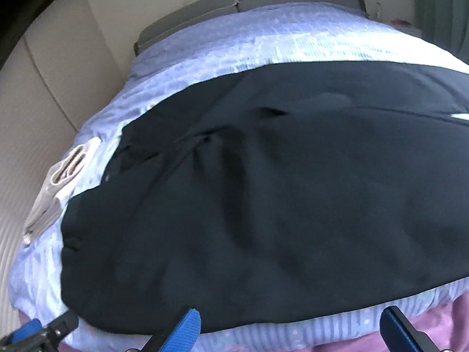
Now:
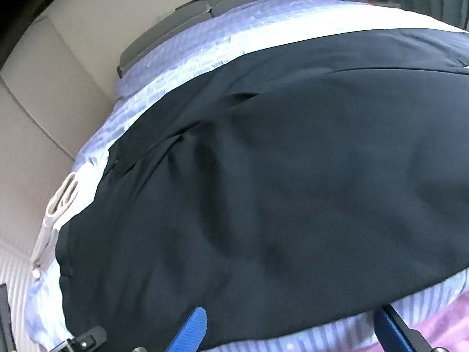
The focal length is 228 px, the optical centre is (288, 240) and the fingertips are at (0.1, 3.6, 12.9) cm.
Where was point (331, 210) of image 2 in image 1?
[339, 231]
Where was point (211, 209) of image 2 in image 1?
[234, 212]
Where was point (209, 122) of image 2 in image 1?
[237, 131]
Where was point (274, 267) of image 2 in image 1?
[289, 267]
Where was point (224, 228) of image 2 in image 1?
[246, 230]
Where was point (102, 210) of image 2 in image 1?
[119, 192]
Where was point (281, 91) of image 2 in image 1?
[306, 117]
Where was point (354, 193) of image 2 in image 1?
[359, 220]
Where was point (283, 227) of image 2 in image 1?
[298, 237]
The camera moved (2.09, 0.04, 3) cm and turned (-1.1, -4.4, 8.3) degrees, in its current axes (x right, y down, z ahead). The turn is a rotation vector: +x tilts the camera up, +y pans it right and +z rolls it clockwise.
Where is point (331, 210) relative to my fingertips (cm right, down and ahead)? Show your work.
In image 1: (339, 231)
Lens distortion: small
Corrected for the turn = (339, 231) rotated by (1.1, 4.4, -8.3) degrees = (356, 218)
Parallax in x = 356 - 331 = 25 px
Pixels from centre = 356 - 288 = 68 px
Depth = (focal length * move right - pixels from centre * move ahead) / parallax = (228 * 2.09 - 68 * 3) / 25 = (476.52 - 204) / 25 = 272.52 / 25 = 10.9 cm
Right of the camera = (x - centre x) * depth / focal length = (331 - 288) * 10.9 / 228 = 2.1 cm
Down from the camera = (y - centre y) * depth / focal length = (210 - 240) * 10.9 / 228 = -1.4 cm
From the fingertips = (right, down, depth) - fingertips = (2.1, -1.4, 10.9) - (0.1, 3.6, 12.9) = (2.0, -5.0, -2.0) cm
Would the fingertips close on that exact spot? no
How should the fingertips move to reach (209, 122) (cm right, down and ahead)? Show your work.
In image 1: (237, 131)
Lens distortion: too large to triangulate
Depth by eye ~ 17.7 cm
Right of the camera ~ -7.2 cm
Down from the camera ~ -10.7 cm
From the fingertips = (right, down, depth) - fingertips = (-7.2, -10.7, 17.7) - (0.1, 3.6, 12.9) = (-7.3, -14.3, 4.8) cm
Would the fingertips close on that exact spot? no
